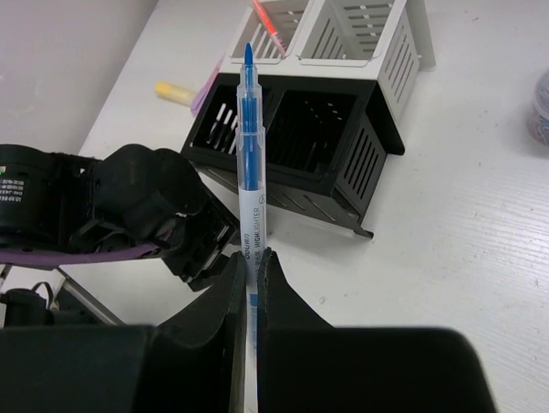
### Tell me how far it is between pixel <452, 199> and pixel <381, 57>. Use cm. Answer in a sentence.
Between pixel <452, 199> and pixel <381, 57>, the distance is 15.8 centimeters.

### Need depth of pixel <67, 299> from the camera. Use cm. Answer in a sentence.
The estimated depth of pixel <67, 299> from the camera is 60.4 centimeters.

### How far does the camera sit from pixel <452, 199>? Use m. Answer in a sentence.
Along the camera's viewing axis, pixel <452, 199> is 0.361 meters out.

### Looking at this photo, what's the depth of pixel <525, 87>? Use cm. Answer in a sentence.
Pixel <525, 87> has a depth from the camera of 36.3 centimeters.

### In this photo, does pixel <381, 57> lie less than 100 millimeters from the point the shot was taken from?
No

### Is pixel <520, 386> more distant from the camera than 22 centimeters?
Yes

